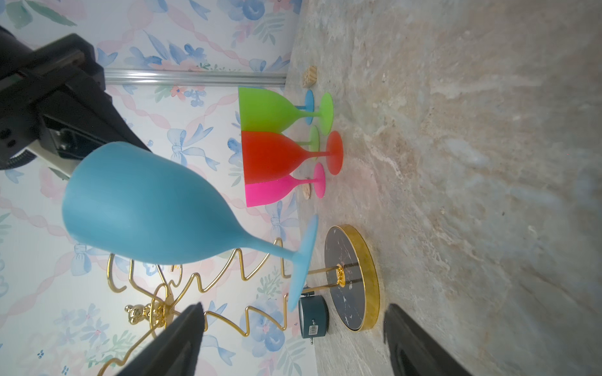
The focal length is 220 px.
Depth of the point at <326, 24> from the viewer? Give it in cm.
Somewhere near 40.5 cm.
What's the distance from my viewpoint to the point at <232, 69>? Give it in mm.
The point at <232, 69> sits about 795 mm away.
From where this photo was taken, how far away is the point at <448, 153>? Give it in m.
The point at <448, 153> sits about 0.185 m away.
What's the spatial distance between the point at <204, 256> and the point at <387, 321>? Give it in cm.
Looks like 13.2 cm.
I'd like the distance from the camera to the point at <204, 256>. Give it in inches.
It's roughly 6.5 in from the lens.
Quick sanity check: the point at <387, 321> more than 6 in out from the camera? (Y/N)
N
